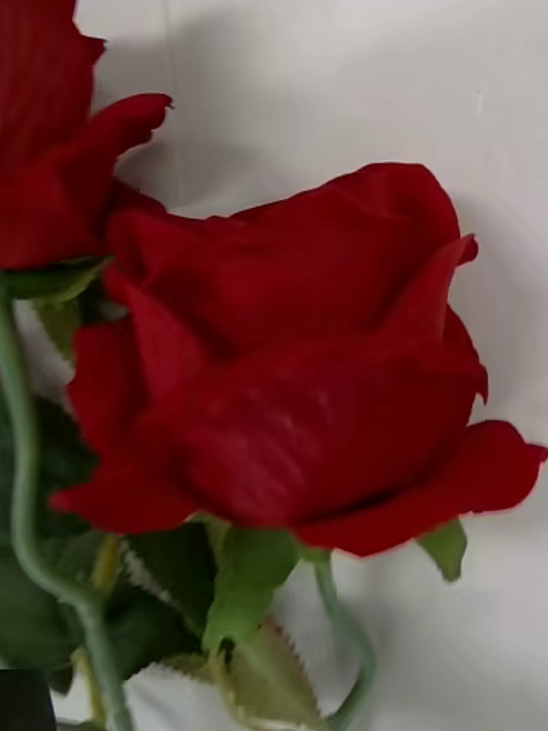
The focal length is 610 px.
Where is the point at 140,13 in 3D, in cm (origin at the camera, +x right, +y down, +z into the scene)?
(-3.3, -8.7, 15.3)

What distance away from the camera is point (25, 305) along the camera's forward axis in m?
0.185

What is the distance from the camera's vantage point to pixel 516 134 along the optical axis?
0.405ft

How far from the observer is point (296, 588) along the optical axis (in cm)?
16.9

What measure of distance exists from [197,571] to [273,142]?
10.8 centimetres

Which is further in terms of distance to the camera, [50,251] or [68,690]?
[68,690]

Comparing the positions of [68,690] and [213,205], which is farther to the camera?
[68,690]

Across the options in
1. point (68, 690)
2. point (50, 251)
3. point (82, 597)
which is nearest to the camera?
point (50, 251)

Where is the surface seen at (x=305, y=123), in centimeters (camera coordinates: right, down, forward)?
(0.7, -5.6, 14.1)

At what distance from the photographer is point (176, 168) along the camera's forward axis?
15.7 cm

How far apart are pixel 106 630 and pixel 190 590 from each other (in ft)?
0.077

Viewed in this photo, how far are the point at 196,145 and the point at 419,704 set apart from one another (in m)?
0.159

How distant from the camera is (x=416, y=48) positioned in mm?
128

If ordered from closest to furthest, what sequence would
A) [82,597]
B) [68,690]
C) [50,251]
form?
[50,251]
[82,597]
[68,690]

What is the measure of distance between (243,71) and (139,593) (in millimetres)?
135

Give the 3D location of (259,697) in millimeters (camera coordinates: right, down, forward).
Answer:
(-4, 84, 150)

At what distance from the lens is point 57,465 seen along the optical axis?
0.150 metres

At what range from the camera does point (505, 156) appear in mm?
125

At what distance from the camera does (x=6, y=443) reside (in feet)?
0.491

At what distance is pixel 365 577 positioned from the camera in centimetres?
15.9

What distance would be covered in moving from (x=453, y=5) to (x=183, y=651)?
0.564ft

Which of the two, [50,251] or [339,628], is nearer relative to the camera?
[50,251]

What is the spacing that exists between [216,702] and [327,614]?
0.187 ft
